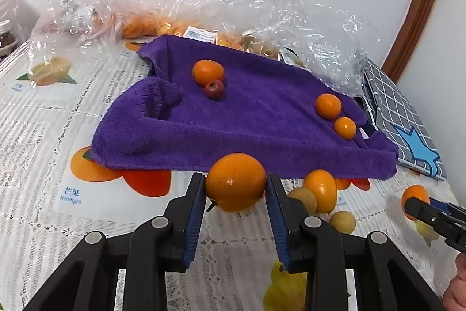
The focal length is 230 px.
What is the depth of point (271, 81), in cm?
37.3
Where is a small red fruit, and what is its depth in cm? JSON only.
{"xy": [214, 89], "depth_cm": 26.2}
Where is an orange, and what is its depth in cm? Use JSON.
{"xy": [207, 72], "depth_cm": 27.4}
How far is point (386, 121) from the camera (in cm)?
39.7
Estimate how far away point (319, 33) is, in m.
0.411
